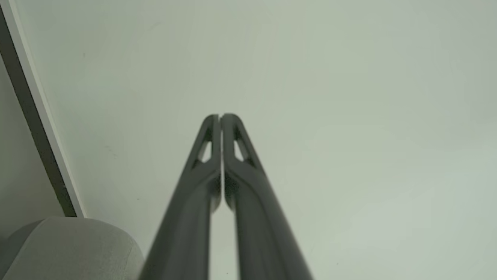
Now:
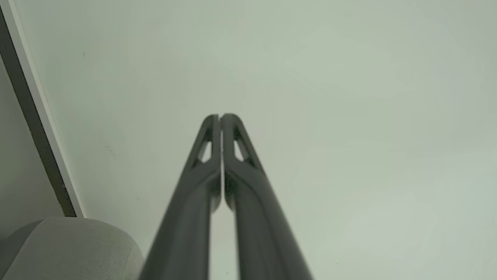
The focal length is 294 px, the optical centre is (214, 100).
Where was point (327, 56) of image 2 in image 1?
[327, 56]
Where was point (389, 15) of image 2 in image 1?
[389, 14]
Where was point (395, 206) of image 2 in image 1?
[395, 205]
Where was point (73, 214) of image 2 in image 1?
[73, 214]
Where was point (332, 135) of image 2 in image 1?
[332, 134]
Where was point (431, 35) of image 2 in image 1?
[431, 34]
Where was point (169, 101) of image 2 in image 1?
[169, 101]
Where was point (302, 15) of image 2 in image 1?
[302, 15]
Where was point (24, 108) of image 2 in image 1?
[24, 108]
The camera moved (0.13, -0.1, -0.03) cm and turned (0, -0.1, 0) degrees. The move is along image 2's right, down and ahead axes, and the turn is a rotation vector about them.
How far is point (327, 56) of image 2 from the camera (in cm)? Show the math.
Match in image 1: (327, 56)
Lens distortion: small
Without the rotation = (327, 56) rotated by (0, 0.1, 0) degrees = (328, 56)
Parallax in x = 328 - 327 = 1 px, too small to triangulate
Depth ≈ 64.7 cm
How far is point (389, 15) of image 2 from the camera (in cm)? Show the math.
Match in image 1: (389, 14)
Lens distortion: small
Without the rotation = (389, 14) rotated by (0, 0.1, 0) degrees = (390, 14)
Parallax in x = 390 - 389 = 1 px, too small to triangulate
Depth ≈ 59.5 cm
